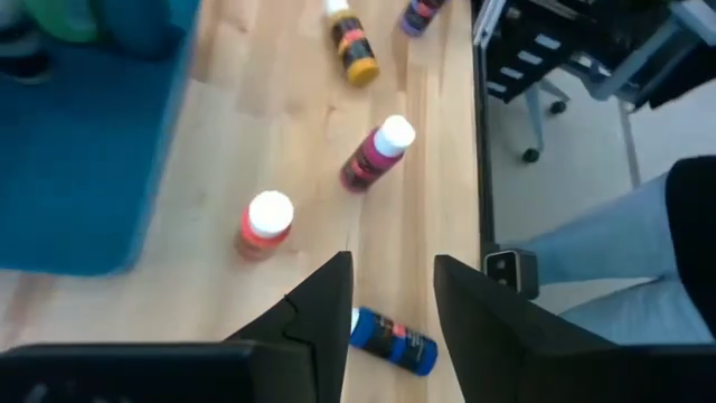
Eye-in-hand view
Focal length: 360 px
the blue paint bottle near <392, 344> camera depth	266 millimeters
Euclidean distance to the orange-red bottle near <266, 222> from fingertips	108 millimeters
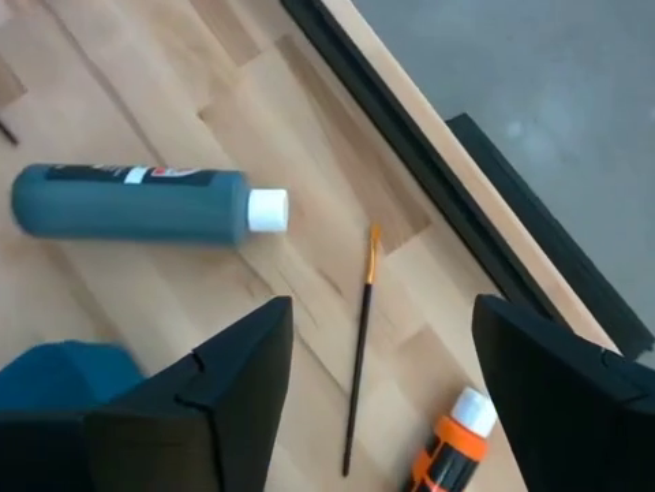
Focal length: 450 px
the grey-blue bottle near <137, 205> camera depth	270 millimeters
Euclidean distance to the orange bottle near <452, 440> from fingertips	204 millimeters
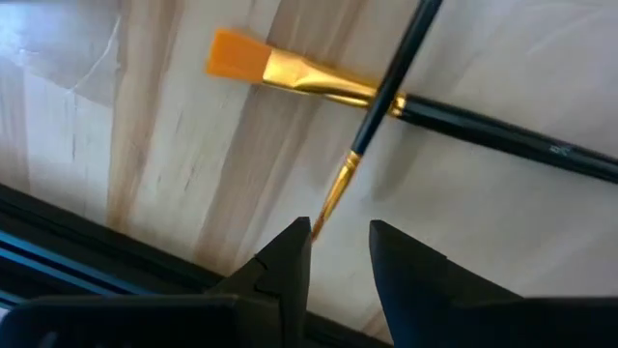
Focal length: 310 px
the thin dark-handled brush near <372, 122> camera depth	97 millimeters
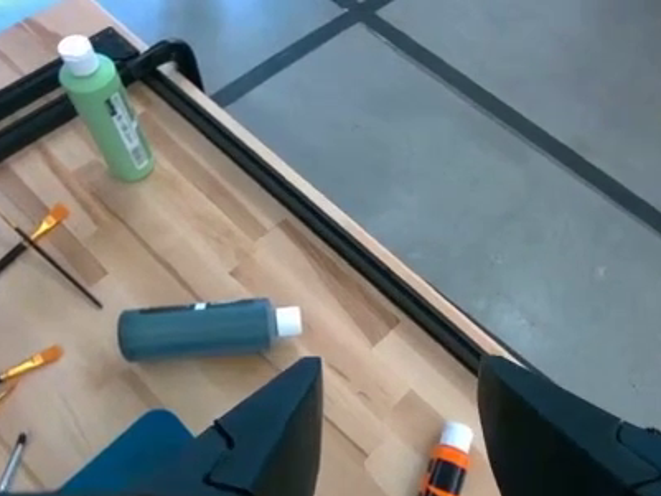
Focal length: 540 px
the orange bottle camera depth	449 millimeters
